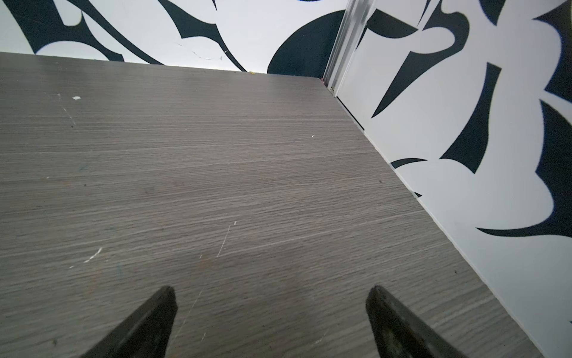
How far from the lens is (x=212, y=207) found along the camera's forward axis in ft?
0.630

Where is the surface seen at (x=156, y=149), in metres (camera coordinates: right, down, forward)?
(-0.131, -0.033, 0.225)

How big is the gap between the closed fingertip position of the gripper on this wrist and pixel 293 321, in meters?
0.071

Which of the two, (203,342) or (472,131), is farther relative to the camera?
(472,131)

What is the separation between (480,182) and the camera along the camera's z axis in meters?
0.243

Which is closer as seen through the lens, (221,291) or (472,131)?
(221,291)

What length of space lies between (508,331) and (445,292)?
0.051 m

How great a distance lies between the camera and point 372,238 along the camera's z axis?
0.676 feet

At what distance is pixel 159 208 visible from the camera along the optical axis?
0.181 m

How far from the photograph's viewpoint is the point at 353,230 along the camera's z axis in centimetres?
20.8

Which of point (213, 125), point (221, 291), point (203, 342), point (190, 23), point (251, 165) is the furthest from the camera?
point (190, 23)

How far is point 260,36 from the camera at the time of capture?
387 millimetres

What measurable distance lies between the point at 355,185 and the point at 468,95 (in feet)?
0.567

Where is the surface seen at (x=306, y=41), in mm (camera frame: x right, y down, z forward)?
(68, -271, 416)

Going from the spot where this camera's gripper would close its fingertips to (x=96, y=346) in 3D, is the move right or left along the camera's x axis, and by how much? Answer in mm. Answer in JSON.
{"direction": "left", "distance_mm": 54}

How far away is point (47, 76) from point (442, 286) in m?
0.518

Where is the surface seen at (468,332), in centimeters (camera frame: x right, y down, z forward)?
(16.1, 11.6, 16.4)

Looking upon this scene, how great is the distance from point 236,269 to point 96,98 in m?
0.277

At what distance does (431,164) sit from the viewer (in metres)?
0.294

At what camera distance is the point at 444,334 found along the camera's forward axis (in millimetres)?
159

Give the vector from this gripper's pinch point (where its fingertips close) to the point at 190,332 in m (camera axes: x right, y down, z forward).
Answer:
(-0.053, 0.042, 0.037)

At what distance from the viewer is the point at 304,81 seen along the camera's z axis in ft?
1.344

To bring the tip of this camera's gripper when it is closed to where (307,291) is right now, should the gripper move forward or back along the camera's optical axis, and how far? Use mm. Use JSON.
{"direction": "forward", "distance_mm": 67}

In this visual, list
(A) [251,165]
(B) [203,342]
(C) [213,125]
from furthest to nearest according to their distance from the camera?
(C) [213,125], (A) [251,165], (B) [203,342]

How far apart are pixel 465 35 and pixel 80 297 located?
45.1cm

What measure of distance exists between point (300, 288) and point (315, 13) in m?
0.448
